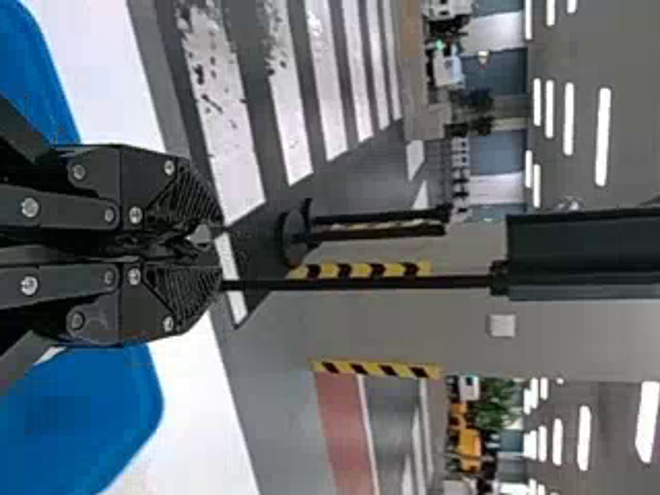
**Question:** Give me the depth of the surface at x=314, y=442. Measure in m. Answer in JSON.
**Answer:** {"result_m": 2.90}

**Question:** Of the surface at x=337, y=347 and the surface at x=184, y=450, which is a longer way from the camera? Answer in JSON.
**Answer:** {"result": "surface at x=337, y=347"}

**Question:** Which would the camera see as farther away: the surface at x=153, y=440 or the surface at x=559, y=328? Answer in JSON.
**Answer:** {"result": "surface at x=559, y=328"}

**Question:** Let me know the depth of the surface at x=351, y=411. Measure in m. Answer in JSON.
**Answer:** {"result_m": 3.64}

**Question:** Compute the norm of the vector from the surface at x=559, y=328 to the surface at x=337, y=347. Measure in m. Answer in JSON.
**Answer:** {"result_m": 1.27}

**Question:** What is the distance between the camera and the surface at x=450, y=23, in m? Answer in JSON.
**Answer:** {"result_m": 9.33}

